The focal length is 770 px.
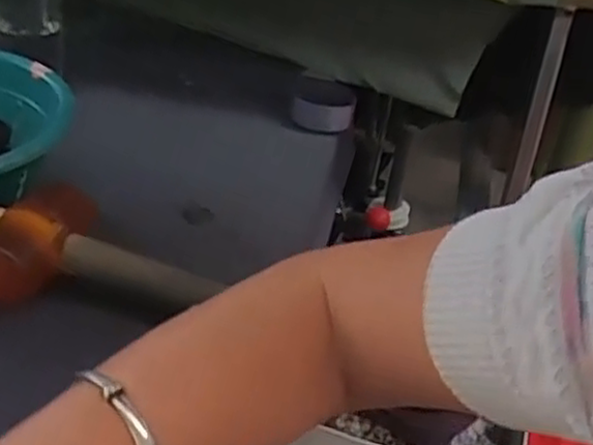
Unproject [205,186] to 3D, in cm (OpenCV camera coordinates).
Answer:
(-11.5, -4.5, 95.4)

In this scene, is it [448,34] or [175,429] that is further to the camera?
[448,34]

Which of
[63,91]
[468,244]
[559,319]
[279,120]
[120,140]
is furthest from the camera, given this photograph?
[120,140]

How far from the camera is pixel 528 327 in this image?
0.262 meters

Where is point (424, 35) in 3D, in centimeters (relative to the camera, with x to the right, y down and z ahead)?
(14.0, -20.6, 86.0)

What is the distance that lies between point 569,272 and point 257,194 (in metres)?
0.712

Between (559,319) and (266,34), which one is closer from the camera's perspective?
(559,319)

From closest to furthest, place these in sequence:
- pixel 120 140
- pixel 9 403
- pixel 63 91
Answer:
pixel 9 403 → pixel 63 91 → pixel 120 140

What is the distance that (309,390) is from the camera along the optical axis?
33.6cm

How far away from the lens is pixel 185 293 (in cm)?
52.6

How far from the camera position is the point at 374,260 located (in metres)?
0.335

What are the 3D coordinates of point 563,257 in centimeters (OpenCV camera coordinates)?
(8.4, 1.1, 25.4)

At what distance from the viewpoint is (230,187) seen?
3.109ft

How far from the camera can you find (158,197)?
38.01 inches

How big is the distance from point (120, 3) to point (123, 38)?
55mm

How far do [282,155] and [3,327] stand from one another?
454 millimetres

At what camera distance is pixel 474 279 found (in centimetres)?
28.0

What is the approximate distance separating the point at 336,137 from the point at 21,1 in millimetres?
362

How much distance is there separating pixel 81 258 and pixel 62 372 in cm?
8.4

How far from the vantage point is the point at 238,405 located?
0.320 m

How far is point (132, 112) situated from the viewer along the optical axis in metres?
0.880

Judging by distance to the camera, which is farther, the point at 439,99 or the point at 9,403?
the point at 439,99

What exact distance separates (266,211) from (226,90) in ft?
0.549
